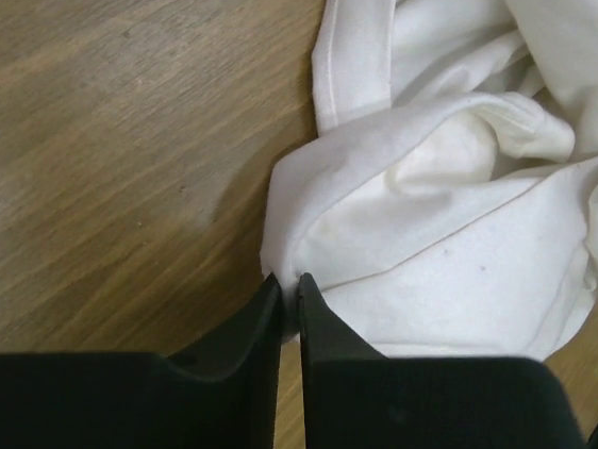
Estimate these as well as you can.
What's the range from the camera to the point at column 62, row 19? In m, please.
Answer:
approx. 0.114 m
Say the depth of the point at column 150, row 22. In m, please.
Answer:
approx. 0.125 m
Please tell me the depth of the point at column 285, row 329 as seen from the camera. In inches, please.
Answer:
approx. 3.6 in
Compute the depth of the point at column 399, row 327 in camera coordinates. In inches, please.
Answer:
approx. 6.2 in
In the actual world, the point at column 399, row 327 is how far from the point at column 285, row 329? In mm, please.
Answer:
approx. 80 mm
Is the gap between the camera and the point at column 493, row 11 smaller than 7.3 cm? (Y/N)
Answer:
N
